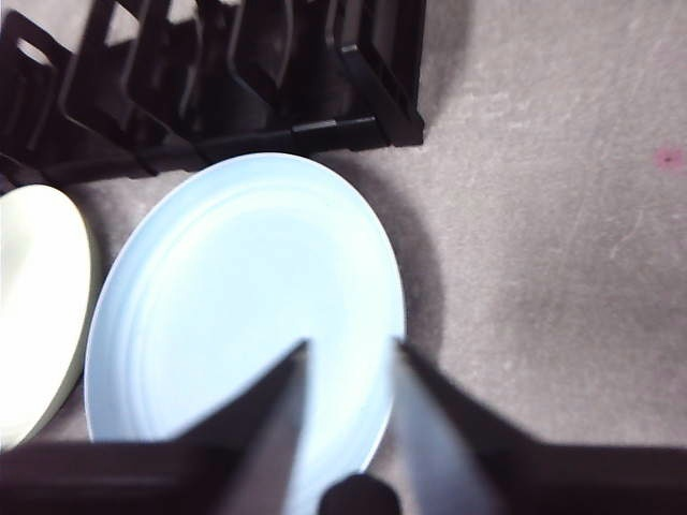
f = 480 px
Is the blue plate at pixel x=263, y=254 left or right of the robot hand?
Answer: left
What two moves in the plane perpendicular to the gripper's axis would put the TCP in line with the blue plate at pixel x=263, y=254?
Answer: left 51 mm, then down 30 mm
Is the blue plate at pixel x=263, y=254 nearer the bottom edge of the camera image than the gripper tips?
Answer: no
